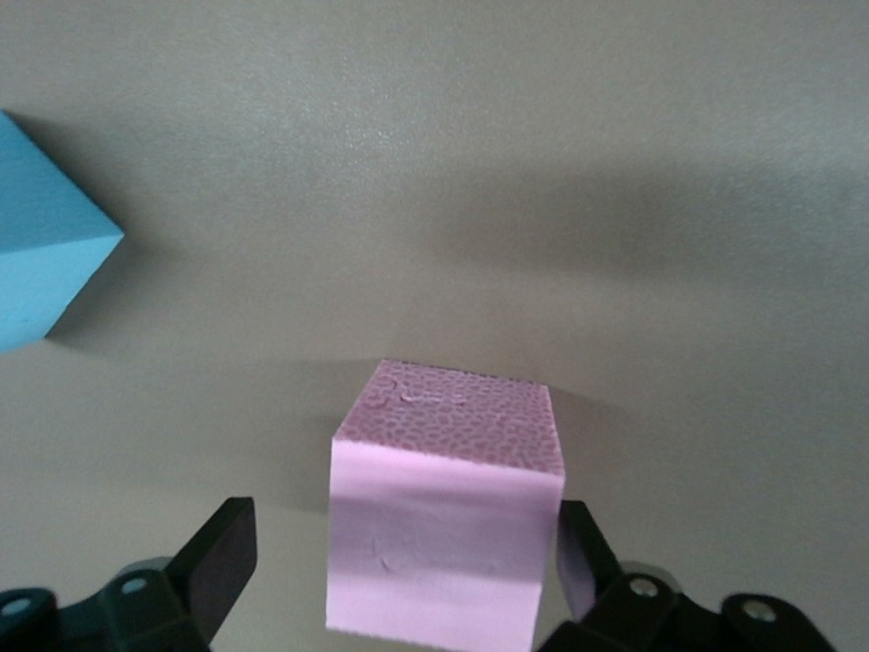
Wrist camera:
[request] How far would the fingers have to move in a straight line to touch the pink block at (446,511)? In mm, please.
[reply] 34 millimetres
